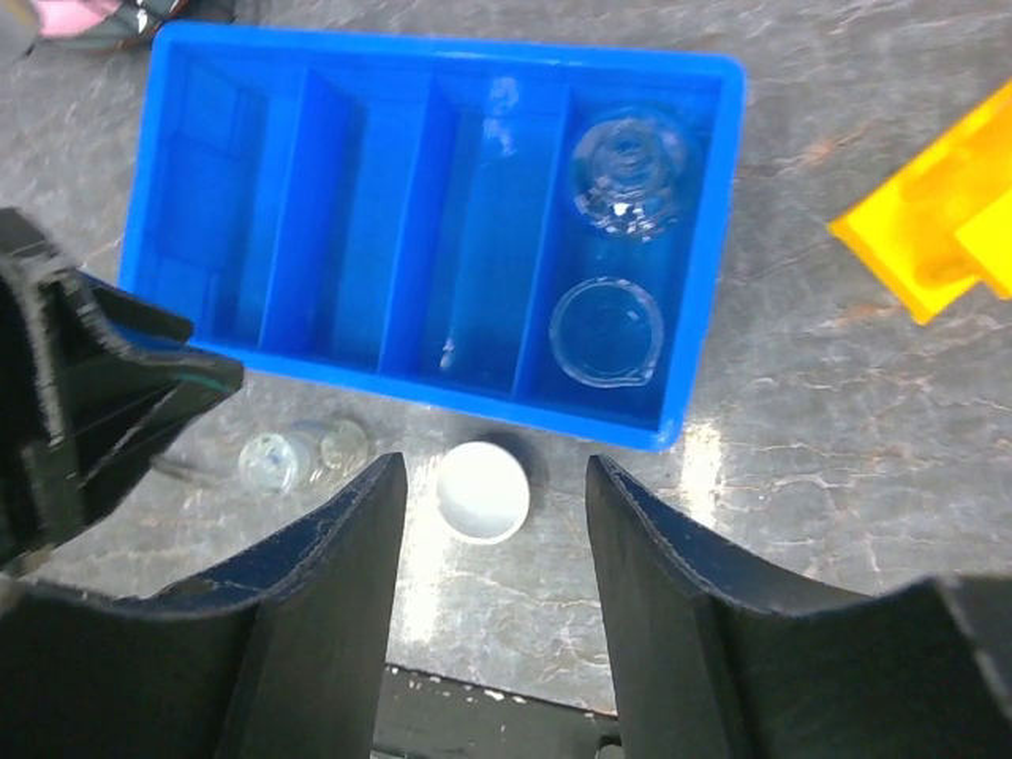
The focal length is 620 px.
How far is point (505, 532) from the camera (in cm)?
38.9
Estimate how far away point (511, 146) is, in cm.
40.5
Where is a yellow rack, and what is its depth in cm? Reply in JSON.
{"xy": [933, 214], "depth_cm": 34.1}
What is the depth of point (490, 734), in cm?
41.3
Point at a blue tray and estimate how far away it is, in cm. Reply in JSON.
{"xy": [396, 385], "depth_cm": 33.7}
